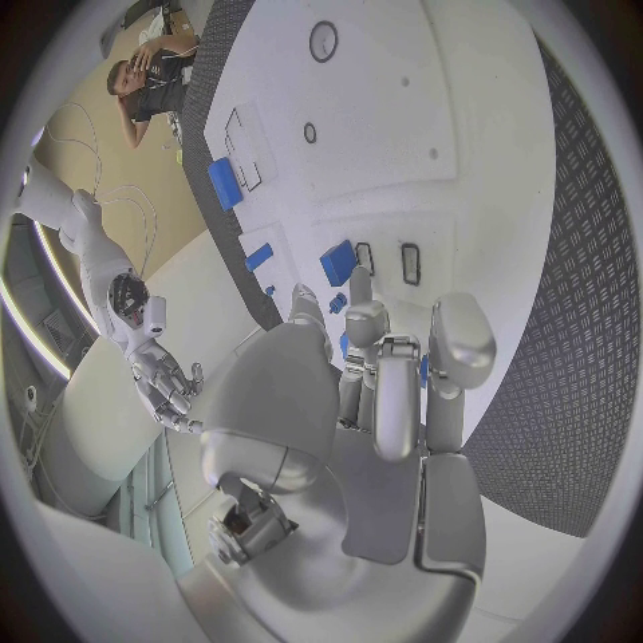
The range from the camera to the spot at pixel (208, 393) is 1208 millimetres.
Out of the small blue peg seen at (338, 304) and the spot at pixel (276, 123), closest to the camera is the spot at pixel (276, 123).
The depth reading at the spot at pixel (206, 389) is 1235 millimetres.
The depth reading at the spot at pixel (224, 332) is 1395 millimetres.
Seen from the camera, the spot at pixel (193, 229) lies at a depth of 1095 millimetres.
